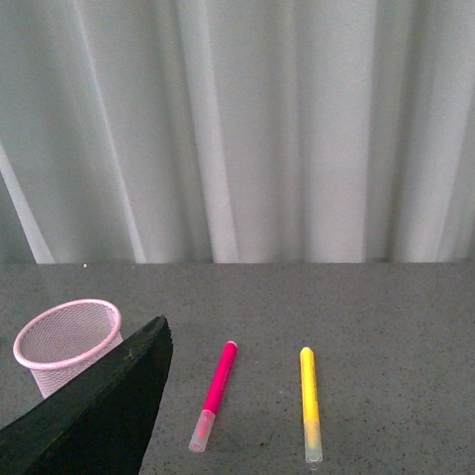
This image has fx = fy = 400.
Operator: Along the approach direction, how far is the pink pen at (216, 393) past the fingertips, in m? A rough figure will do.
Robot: Approximately 0.20 meters.
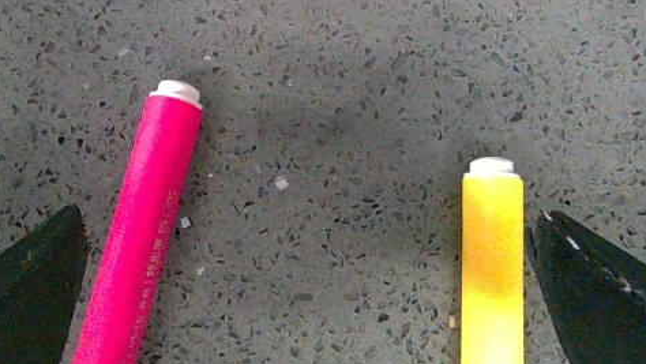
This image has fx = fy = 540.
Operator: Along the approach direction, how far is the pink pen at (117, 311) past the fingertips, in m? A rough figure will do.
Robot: Approximately 0.01 meters.
